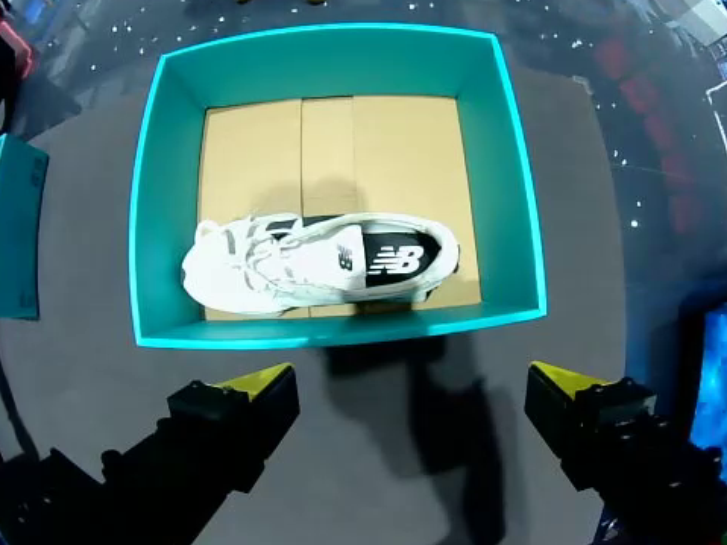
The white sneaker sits 0.271 metres from the camera.
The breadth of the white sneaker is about 0.079 metres.
